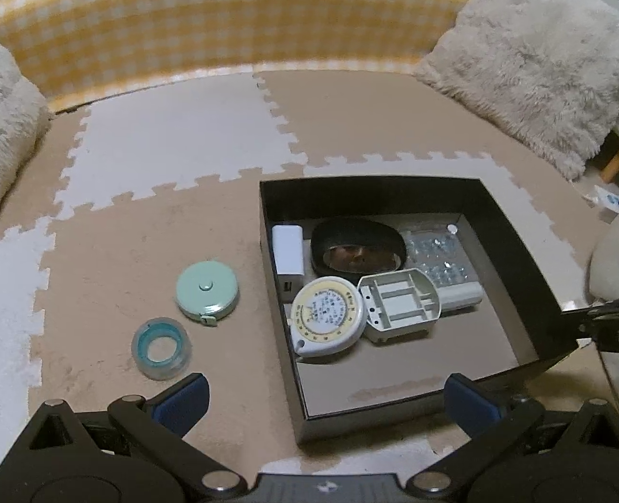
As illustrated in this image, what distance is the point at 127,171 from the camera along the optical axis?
1.205 ft

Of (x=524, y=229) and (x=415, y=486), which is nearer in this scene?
(x=415, y=486)

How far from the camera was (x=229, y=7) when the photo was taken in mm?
442

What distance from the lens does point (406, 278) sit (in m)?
0.28

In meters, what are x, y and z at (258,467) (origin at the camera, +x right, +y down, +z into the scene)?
(-0.034, 0.134, 0.193)

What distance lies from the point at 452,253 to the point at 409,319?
9.8 cm

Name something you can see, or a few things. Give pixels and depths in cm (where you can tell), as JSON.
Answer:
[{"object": "clear tape roll", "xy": [161, 346]}, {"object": "black open box", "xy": [509, 232], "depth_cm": 26.4}, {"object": "white charger", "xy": [288, 251], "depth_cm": 25.9}, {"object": "yellow checked bolster", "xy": [232, 16], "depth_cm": 45.9}, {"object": "round white tape measure", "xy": [327, 320], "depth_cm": 23.4}, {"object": "mint tape measure", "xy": [206, 292], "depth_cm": 25.9}]

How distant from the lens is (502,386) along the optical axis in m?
0.20

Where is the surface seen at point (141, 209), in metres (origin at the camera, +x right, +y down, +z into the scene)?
(-0.167, -0.045, 0.329)

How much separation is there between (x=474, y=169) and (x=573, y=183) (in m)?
0.24

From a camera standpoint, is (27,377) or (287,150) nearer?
(27,377)

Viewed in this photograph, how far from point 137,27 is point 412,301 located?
1.764 ft

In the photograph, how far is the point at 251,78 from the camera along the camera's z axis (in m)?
0.55

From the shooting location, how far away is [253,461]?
19.5cm

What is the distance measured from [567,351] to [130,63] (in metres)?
0.67

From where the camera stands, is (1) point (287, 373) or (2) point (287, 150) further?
(2) point (287, 150)

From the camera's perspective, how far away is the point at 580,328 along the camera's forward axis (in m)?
0.18

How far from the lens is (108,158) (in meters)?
0.38
